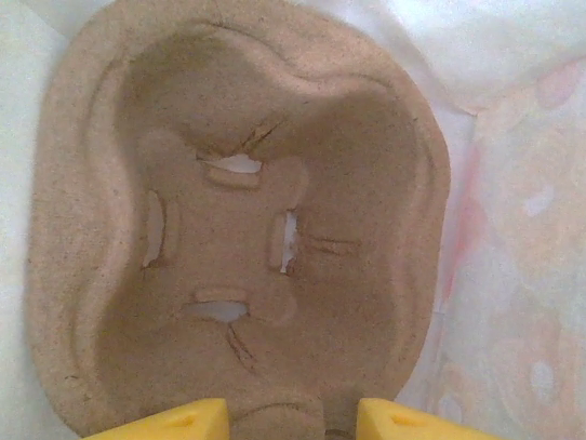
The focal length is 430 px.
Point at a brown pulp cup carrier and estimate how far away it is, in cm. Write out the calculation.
Position in the image: (156, 356)
Endpoints: (30, 238), (435, 275)
Apparent size = √((435 − 30)² + (275 − 238)²) = 407 px
Actual size ≈ 9.8 cm
Depth = focal length × actual size ÷ apparent size = 430 × 9.8 ÷ 407 = 10.4 cm
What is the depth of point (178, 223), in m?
0.126
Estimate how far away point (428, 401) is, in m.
0.160
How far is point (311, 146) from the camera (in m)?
0.121
